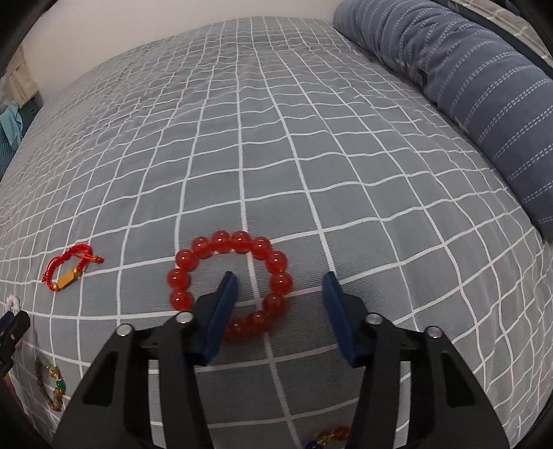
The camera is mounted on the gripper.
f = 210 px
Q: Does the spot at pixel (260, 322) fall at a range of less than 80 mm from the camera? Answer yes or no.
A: no
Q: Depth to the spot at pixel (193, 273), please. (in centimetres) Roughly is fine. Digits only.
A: 13
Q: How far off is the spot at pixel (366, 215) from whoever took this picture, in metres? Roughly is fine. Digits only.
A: 0.15
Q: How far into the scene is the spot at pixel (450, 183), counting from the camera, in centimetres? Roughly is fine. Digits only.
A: 17
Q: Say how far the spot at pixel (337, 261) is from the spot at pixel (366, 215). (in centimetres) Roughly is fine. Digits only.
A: 5
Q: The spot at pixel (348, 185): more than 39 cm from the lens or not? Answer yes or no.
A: no
